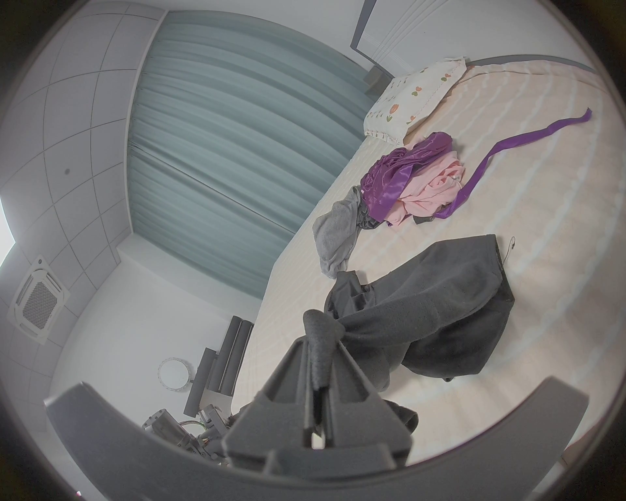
depth of the surface at (275, 169) ... 1.49 m
depth of the surface at (423, 389) ... 0.16 m
depth of the surface at (195, 361) ... 1.97 m
